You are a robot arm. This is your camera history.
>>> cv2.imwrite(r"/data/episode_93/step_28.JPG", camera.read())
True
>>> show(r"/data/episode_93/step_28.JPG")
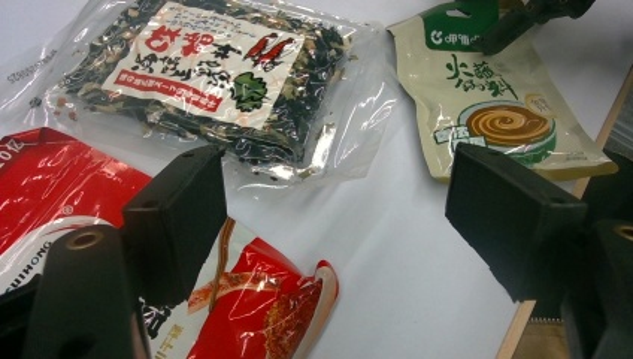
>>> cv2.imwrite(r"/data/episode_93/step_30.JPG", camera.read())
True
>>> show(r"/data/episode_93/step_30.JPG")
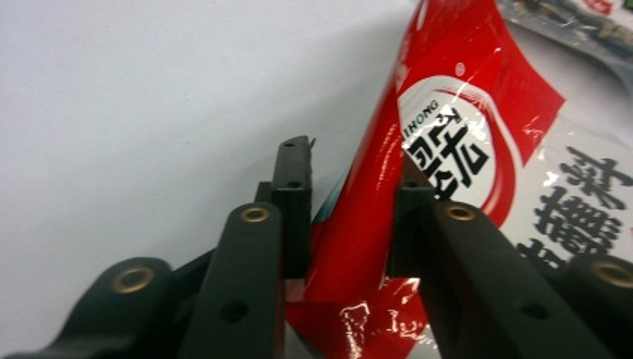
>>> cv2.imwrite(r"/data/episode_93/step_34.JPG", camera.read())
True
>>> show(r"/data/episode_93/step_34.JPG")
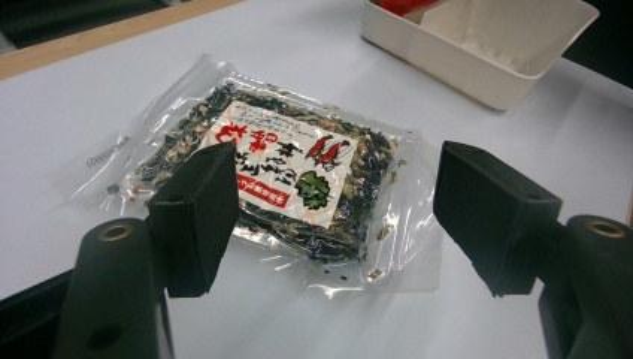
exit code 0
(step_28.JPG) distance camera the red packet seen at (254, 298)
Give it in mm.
The camera is 164 millimeters from the red packet seen at (254, 298).
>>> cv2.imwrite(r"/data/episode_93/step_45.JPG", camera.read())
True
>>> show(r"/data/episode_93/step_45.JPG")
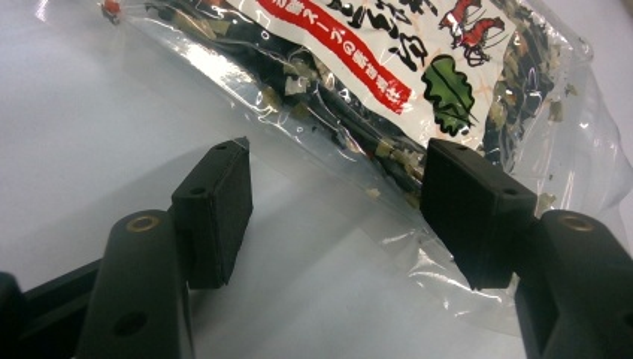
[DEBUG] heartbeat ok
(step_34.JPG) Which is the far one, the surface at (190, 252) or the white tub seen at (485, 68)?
I'd go with the white tub seen at (485, 68).
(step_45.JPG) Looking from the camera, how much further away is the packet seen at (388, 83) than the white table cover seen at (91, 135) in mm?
The gap is 25 millimeters.
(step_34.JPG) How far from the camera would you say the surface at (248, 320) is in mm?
194 millimeters.
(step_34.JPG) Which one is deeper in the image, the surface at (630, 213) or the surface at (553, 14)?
That's the surface at (553, 14).
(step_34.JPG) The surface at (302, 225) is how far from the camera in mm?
223 millimeters.
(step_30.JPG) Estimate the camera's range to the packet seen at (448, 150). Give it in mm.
About 124 millimeters.
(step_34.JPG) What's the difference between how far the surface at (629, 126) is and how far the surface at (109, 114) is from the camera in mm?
I'd say 108 millimeters.
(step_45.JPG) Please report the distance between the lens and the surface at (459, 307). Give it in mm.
122 millimeters or so.
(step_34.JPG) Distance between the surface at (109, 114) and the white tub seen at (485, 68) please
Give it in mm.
About 371 millimeters, straight-line.
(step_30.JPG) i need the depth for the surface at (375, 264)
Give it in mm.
The camera is 83 millimeters from the surface at (375, 264).
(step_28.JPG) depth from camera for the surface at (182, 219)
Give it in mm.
Around 79 millimeters.
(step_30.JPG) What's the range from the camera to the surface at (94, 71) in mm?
The surface at (94, 71) sits about 117 millimeters away.
